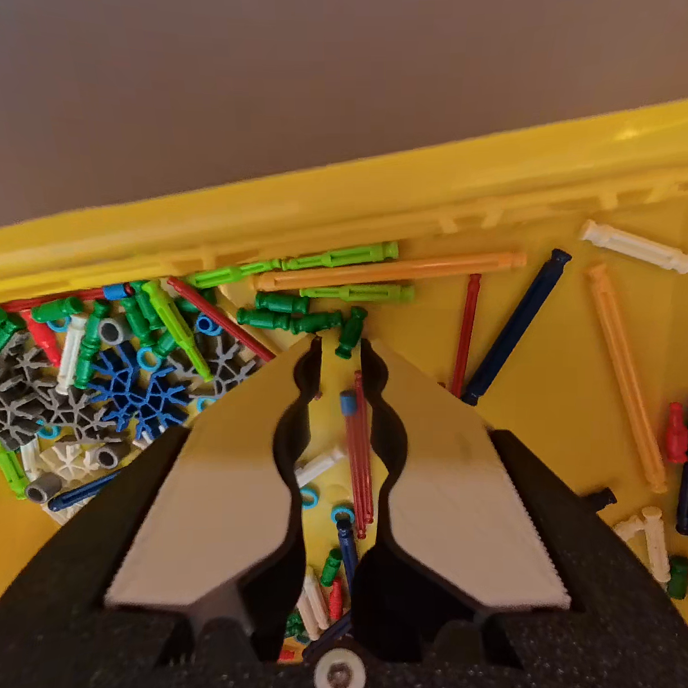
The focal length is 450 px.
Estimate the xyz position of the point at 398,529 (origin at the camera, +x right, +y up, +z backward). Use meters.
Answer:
(0.009, -0.031, -0.071)

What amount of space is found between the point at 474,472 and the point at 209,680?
0.06 m

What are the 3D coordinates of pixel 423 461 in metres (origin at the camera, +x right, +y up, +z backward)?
(0.016, -0.024, -0.086)

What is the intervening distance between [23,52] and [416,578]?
7.08 inches

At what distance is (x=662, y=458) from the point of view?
15.7 cm

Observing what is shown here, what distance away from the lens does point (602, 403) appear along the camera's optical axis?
6.05 inches

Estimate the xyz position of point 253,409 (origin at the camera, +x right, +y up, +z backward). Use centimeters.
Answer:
(-2.0, -1.6, -10.1)

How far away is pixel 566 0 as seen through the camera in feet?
0.42

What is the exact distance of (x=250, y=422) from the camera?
3.81 inches

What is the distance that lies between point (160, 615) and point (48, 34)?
16.4 centimetres

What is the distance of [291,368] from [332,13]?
9.8cm

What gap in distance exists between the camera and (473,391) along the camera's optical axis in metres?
0.15

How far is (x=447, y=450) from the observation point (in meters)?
0.09

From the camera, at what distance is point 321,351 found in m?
0.16

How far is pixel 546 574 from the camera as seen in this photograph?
0.06m

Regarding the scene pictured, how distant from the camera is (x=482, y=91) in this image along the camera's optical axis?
135mm
